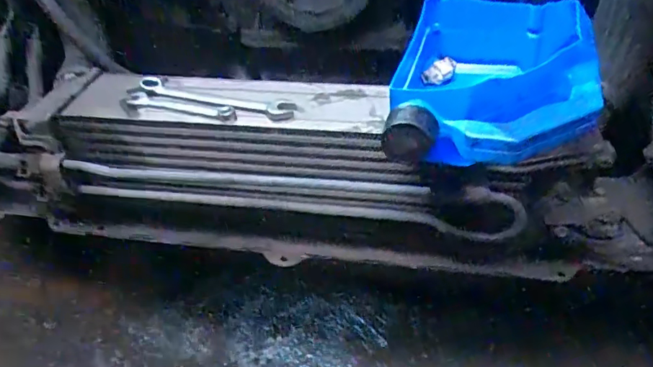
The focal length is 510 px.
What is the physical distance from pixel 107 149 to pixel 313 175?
0.705 ft

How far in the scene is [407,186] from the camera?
488mm

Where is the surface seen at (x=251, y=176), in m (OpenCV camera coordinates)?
(-0.076, -0.007, 0.511)

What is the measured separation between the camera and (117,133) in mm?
517

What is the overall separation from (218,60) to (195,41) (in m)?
0.048

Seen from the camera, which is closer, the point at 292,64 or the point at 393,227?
the point at 393,227

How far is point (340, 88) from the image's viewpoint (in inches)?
20.91

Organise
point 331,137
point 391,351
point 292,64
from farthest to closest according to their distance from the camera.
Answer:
point 391,351 > point 292,64 > point 331,137

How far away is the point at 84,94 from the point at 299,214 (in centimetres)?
26.2

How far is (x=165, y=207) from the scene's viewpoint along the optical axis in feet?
1.771

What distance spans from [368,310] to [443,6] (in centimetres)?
56.2

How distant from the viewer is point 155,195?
1.743 feet

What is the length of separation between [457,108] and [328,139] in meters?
0.134

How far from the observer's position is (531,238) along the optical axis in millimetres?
498

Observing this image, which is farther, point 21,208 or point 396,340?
point 396,340

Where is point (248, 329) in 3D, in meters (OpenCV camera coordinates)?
(-0.136, 0.255, 0.884)

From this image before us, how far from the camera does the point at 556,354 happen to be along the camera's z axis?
0.826m

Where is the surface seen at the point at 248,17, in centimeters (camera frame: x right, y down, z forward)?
(-9.6, -20.5, 62.5)

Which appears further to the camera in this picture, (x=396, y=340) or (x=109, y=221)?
(x=396, y=340)

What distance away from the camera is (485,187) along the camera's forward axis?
46.9cm

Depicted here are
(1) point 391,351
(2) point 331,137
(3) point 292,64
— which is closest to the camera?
(2) point 331,137

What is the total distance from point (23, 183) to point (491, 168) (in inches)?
19.17

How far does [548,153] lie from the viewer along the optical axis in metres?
0.436
